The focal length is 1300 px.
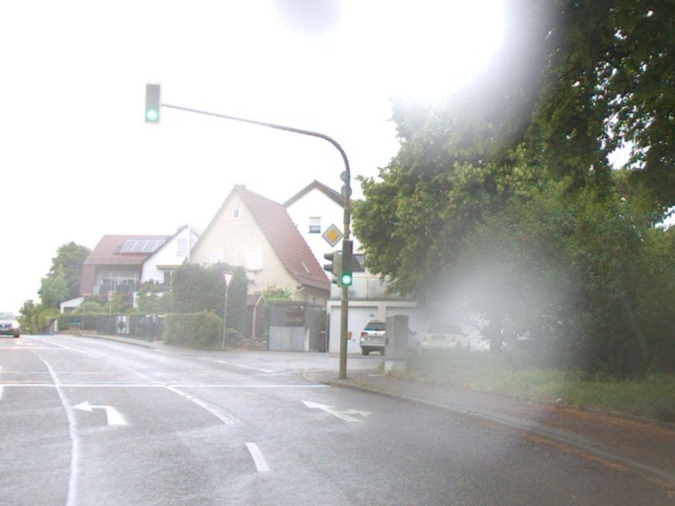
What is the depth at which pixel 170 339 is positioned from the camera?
58.9m

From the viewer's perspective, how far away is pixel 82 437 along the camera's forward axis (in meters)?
15.9

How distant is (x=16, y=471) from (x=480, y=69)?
428 inches

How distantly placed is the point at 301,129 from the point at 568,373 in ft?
33.2

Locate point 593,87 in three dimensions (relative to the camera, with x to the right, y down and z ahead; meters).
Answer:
(4.88, -3.01, 24.67)

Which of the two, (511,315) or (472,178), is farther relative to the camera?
(472,178)

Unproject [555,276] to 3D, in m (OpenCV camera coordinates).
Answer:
(4.50, 0.44, 26.58)

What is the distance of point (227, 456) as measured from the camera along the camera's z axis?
46.6 feet

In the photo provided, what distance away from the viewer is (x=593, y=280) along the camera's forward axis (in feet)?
81.4

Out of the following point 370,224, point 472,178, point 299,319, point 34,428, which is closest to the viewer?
point 34,428

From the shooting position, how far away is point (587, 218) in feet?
87.4

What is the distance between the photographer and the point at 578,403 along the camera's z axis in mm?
21403

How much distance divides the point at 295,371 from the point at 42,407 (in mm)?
13331

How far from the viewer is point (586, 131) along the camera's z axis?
23.5m

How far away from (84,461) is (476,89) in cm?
902

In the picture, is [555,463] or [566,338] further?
[566,338]

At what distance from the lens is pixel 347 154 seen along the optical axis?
3304 cm

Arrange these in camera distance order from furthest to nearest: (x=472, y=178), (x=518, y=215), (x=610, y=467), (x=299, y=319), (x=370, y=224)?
(x=299, y=319)
(x=370, y=224)
(x=472, y=178)
(x=518, y=215)
(x=610, y=467)

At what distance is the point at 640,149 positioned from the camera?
973 inches

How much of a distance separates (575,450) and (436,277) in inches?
819

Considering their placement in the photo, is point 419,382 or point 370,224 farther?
point 370,224

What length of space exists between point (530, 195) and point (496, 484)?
23.5 metres

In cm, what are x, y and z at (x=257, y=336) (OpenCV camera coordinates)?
(-379, 377, 6243)
